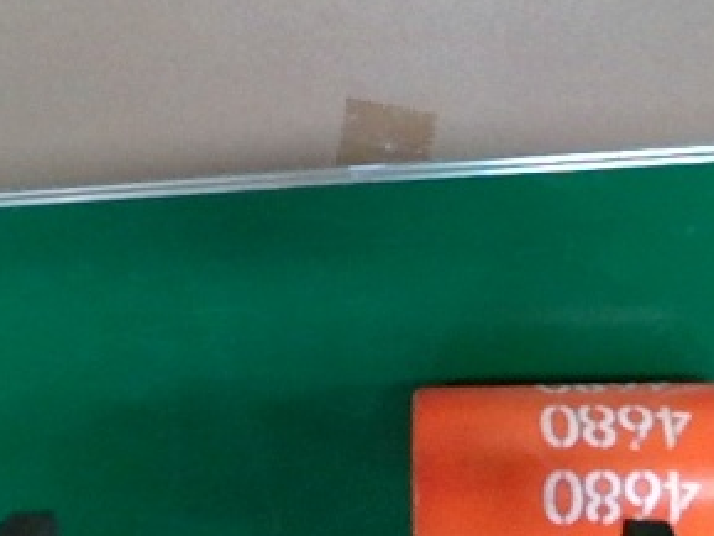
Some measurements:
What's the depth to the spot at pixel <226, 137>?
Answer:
roughly 31.0 centimeters
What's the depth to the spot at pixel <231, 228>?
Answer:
roughly 24.5 centimeters
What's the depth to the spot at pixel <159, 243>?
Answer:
roughly 24.7 centimeters
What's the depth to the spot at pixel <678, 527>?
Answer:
roughly 22.4 centimeters
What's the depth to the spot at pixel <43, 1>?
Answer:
roughly 30.2 centimeters
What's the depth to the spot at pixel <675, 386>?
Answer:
roughly 23.9 centimeters
